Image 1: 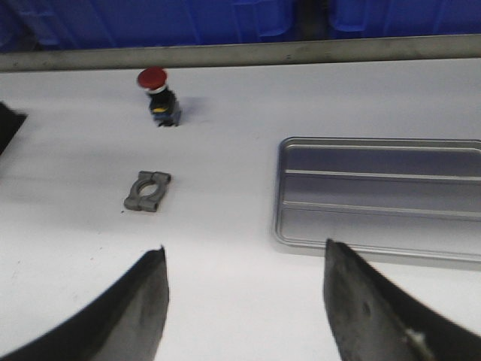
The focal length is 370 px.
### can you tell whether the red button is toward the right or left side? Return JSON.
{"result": "left"}

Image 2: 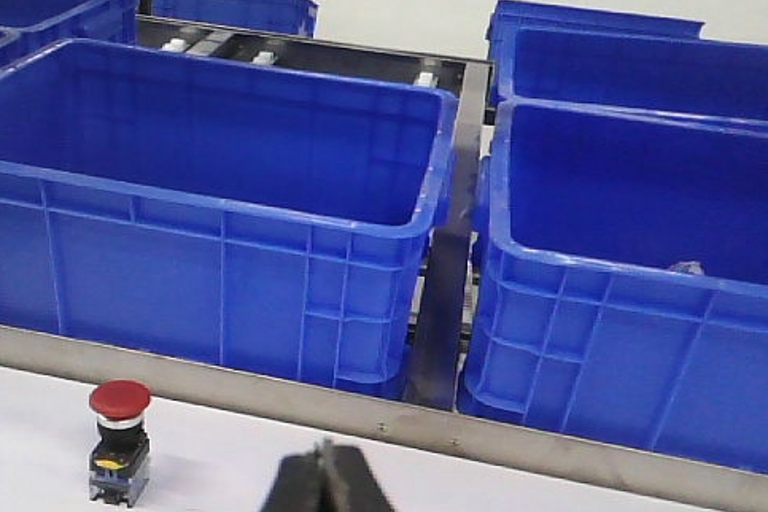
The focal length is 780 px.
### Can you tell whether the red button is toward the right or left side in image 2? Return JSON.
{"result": "left"}

